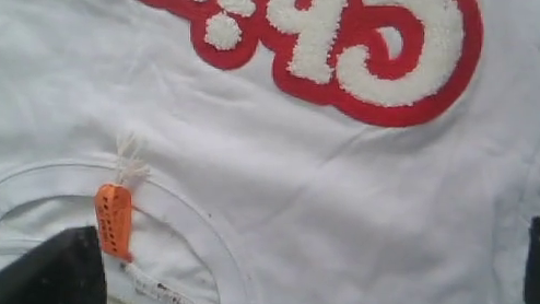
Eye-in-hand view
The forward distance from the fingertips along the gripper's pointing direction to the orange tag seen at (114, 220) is 16.0 centimetres.
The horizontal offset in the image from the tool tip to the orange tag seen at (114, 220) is 10.9 centimetres left.
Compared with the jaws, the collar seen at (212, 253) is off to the left.
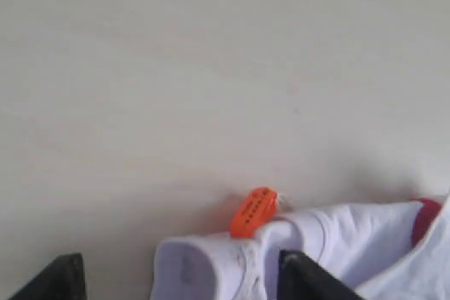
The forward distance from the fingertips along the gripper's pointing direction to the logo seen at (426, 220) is 15.5 centimetres.
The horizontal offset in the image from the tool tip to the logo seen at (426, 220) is 16.7 centimetres right.
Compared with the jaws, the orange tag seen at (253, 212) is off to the right.
